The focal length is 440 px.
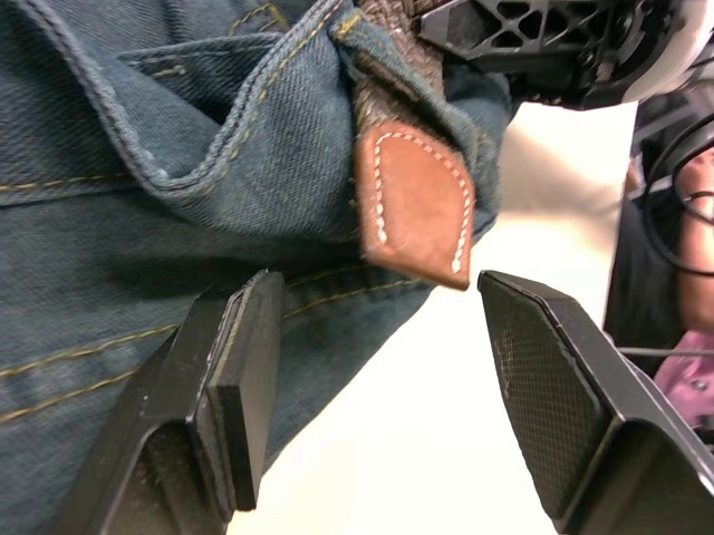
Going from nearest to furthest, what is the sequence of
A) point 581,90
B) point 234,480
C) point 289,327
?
point 234,480, point 289,327, point 581,90

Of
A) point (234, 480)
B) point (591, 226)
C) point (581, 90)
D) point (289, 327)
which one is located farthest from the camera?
point (591, 226)

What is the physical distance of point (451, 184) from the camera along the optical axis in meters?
0.11

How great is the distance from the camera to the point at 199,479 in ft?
0.20

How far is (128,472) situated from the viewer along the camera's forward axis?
0.167ft

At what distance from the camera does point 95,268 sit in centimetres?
8.6

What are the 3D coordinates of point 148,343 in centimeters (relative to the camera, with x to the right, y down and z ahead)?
(-4.2, 1.6, 8.9)

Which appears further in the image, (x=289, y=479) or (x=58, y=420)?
(x=289, y=479)

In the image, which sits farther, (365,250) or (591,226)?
(591,226)

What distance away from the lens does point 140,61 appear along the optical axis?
0.09 meters

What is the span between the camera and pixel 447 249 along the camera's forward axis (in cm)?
10.2

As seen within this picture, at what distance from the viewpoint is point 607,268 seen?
0.818 feet

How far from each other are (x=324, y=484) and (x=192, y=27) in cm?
12.3

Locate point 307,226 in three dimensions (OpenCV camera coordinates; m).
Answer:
(-0.011, -0.009, 0.100)

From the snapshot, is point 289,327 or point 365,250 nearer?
point 365,250

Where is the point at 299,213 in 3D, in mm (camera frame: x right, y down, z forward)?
(-12, -12, 96)

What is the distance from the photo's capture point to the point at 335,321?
0.410 feet

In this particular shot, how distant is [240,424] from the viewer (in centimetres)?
6.2

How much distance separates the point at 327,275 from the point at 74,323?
6.4cm

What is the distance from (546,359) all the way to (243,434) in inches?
1.88

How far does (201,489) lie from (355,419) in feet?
0.21

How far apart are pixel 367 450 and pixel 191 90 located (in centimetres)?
10.2

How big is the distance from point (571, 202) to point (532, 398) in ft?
0.70
